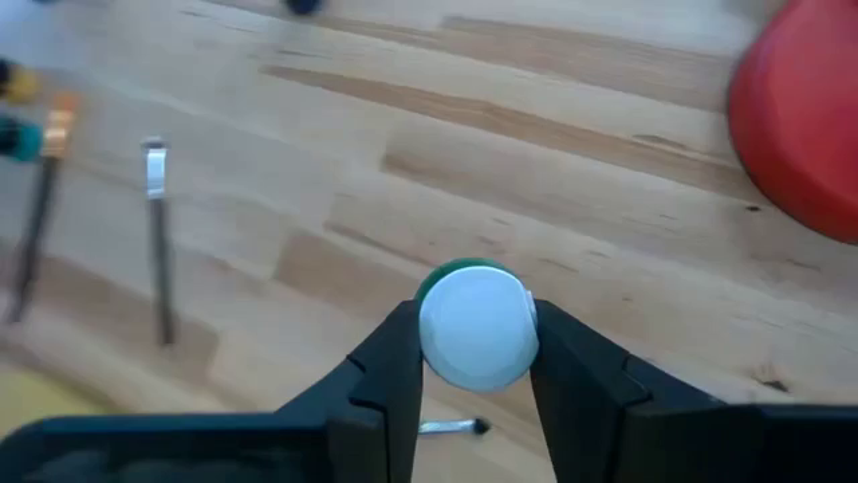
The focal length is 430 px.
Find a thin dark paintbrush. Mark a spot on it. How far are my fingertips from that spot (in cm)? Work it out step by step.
Where the fingertips would meet: at (479, 316), depth ≈ 10.9 cm
Thin dark paintbrush: at (153, 145), depth ≈ 33.1 cm
Ahead = object depth - fingertip depth = 33.1 - 10.9 = 22.2 cm
Right of the fingertips ≈ -23.0 cm
Down from the fingertips ≈ -9.3 cm
Distance = √(ahead² + right² + down²) = √(22.2² + (-23.0)² + (-9.3)²) = 33.3 cm
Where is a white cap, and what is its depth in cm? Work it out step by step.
Position in the image: (477, 310)
Edges: (479, 266), (479, 391)
Span in the image = 391 - 266 = 125 px
Physical span ≈ 2.7 cm
Depth = focal length · physical span / span in the image = 430 · 2.7 / 125 = 9.3 cm
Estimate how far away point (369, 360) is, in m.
0.071
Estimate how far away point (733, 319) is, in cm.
22.7
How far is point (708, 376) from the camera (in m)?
0.225
